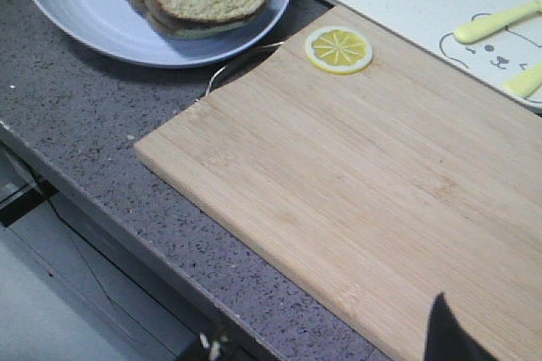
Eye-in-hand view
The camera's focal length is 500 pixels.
- For the longest reach from an image edge to the bread at (181,12), should the arm enter from the right or left edge? Answer in JSON.
- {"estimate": "right"}
- Turned upside down by a half turn, would the image show the plate at (94,15) in its left half? Answer in JSON.
- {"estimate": "no"}
